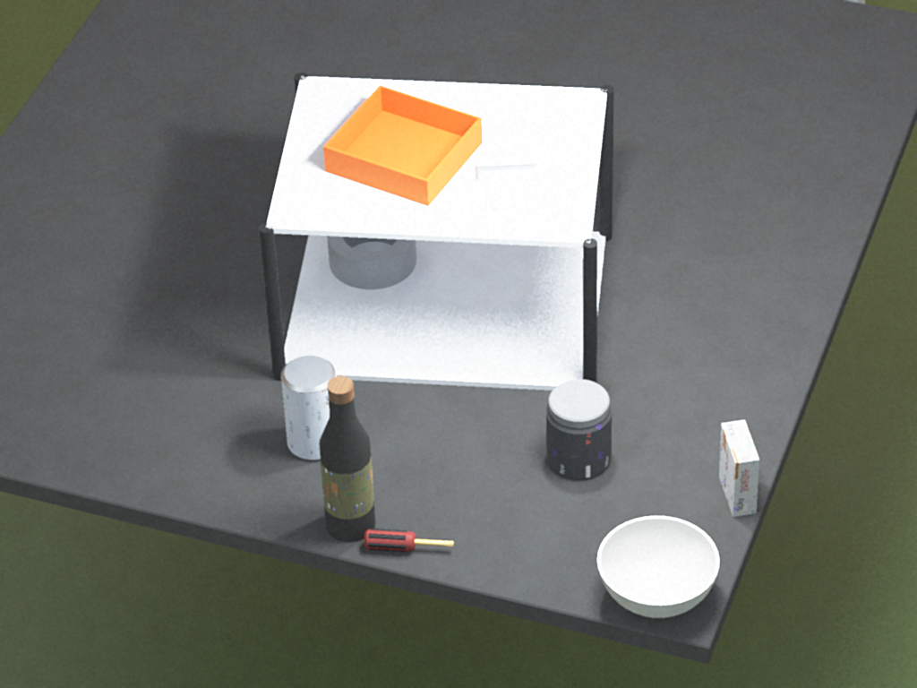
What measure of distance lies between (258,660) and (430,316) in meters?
0.714

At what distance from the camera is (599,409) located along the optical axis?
3.584 meters

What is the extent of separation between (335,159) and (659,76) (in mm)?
717

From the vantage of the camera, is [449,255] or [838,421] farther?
[838,421]

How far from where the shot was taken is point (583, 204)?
3.637 m

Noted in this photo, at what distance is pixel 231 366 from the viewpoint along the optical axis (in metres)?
3.804

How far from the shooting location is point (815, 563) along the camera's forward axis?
14.482 feet

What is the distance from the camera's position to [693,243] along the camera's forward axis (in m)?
3.956

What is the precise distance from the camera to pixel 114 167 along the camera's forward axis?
4.104m

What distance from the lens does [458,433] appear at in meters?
3.705

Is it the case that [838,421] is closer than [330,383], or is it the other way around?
[330,383]

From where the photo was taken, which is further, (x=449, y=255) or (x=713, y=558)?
(x=449, y=255)

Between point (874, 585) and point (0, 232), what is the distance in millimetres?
1372

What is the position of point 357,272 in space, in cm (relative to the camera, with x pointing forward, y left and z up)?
(387.6, 13.0, 9.2)

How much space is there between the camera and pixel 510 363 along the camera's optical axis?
3783mm

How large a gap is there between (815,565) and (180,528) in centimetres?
117.6

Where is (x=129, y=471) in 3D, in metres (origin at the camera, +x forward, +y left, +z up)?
(3.671, 0.404, -0.157)
